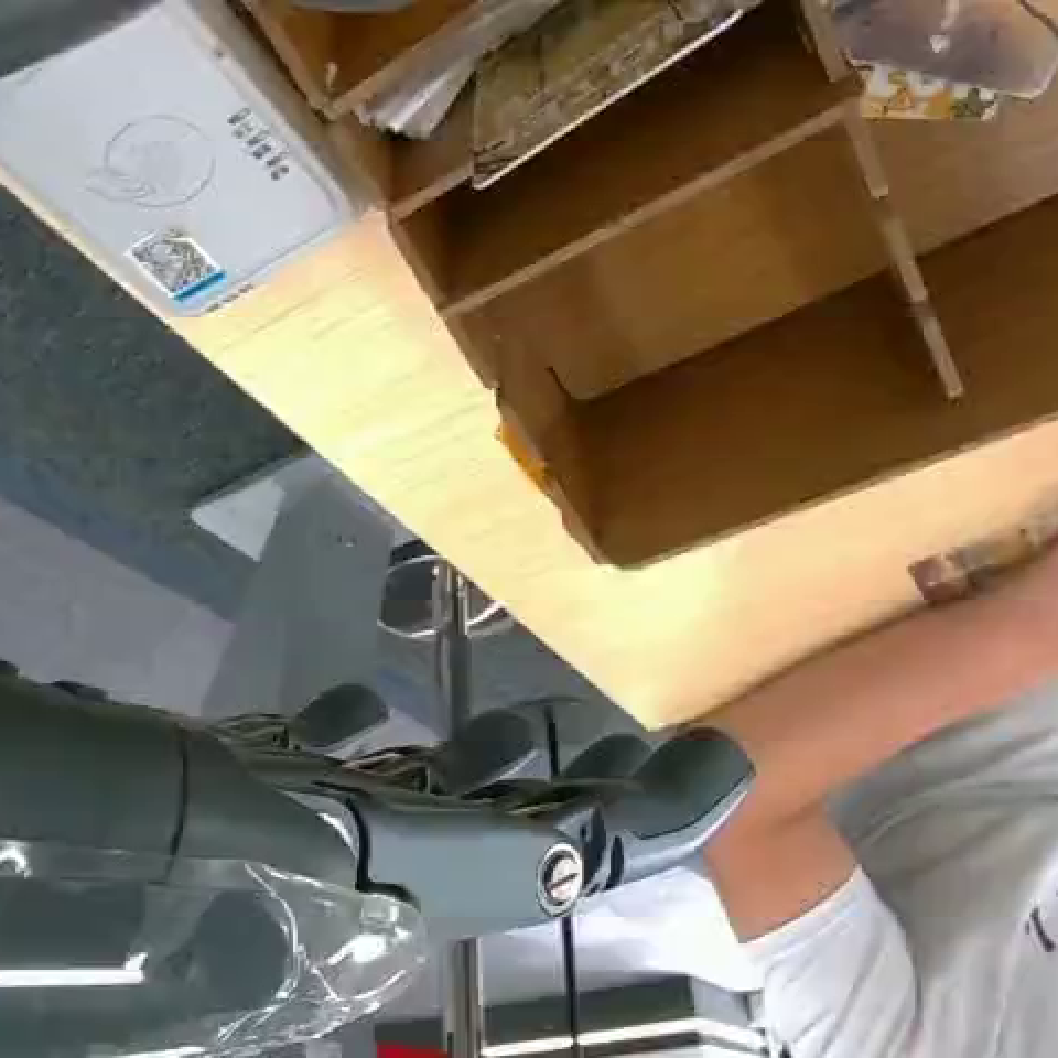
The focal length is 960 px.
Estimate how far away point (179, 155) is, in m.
0.28
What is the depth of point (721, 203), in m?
0.25
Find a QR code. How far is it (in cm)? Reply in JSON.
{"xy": [170, 254], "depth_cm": 30.3}
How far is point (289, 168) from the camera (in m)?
0.28
